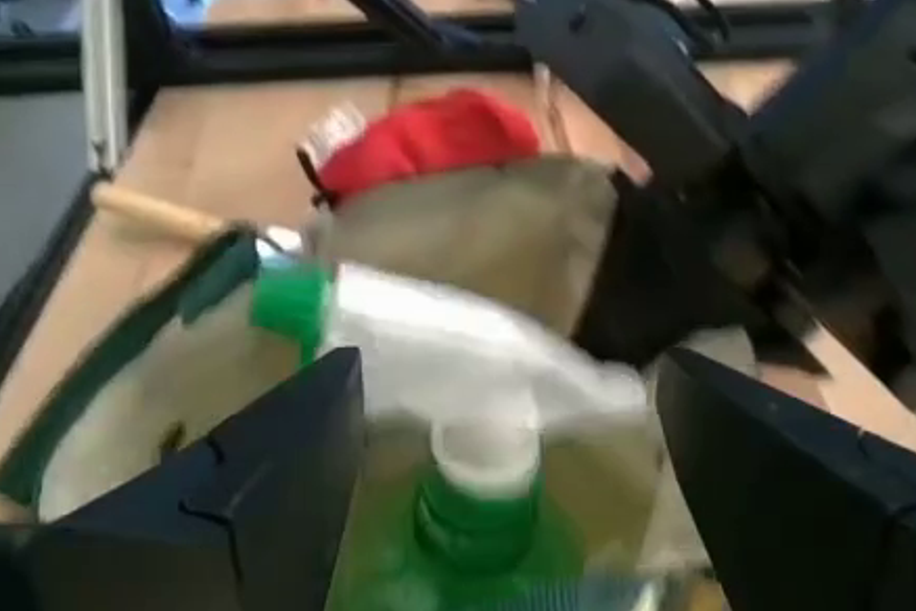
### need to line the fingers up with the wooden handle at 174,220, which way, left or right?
left

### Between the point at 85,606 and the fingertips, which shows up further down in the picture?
the point at 85,606

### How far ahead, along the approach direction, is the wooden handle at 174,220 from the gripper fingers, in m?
0.296

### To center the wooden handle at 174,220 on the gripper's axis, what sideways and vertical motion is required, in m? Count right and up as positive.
(-0.184, -0.069)

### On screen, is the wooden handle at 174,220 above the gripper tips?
yes

